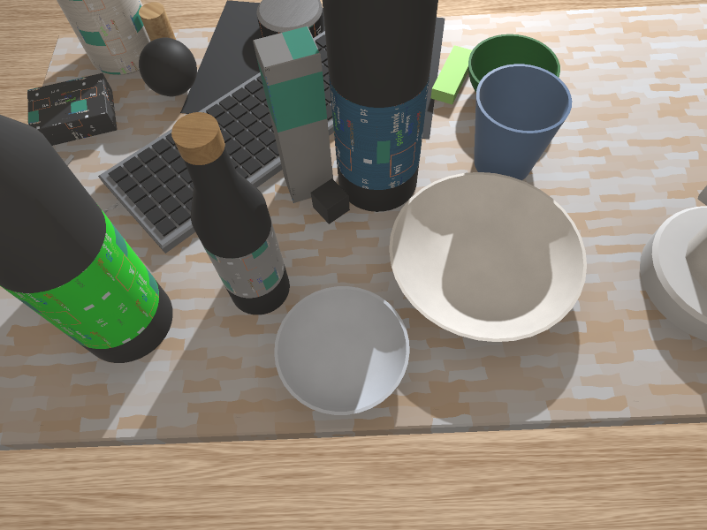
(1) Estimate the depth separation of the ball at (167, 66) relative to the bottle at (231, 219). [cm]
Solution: 22.5 cm
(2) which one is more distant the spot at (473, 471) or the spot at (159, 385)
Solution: the spot at (473, 471)
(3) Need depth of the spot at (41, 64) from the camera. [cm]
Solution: 164.0 cm
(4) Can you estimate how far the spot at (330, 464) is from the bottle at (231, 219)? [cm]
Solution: 79.6 cm
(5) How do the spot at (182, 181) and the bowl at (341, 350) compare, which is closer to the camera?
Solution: the bowl at (341, 350)
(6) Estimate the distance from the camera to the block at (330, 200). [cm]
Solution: 56.7 cm
